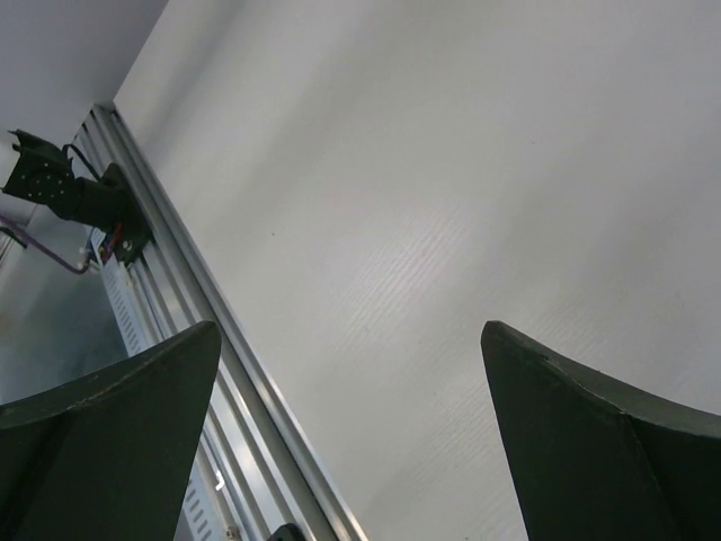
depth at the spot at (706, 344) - 23.1 cm
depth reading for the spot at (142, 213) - 60.2 cm
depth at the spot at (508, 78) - 33.0 cm
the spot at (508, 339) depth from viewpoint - 12.7 cm
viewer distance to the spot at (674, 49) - 26.9 cm
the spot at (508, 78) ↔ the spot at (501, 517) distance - 30.5 cm
